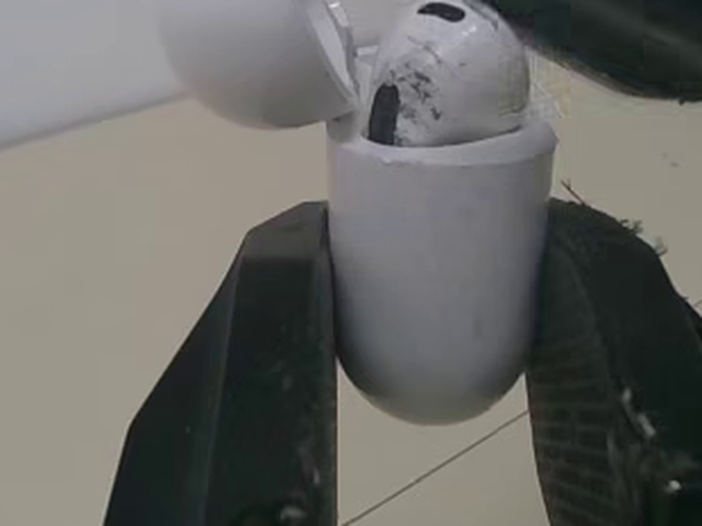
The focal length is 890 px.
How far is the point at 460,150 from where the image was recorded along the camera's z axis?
0.074 m

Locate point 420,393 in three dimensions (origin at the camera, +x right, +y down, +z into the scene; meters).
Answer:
(0.006, 0.012, 0.083)

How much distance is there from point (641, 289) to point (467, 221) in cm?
1.5

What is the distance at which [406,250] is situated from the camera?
0.078m

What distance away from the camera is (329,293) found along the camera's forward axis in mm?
79

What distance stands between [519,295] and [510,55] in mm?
22

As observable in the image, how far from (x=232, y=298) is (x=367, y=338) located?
0.045 ft

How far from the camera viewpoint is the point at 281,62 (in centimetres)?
7.2

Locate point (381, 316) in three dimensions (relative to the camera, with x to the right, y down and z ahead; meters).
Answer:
(0.003, 0.005, 0.081)

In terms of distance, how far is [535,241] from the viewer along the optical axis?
8.1 cm

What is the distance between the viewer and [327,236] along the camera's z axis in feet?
0.281

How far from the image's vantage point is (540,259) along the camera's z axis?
8.3 cm

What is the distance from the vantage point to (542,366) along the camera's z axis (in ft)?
0.274

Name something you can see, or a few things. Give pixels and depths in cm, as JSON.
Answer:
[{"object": "earbud case", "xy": [442, 325], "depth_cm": 8.0}]

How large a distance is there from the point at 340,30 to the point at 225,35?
1.0 centimetres
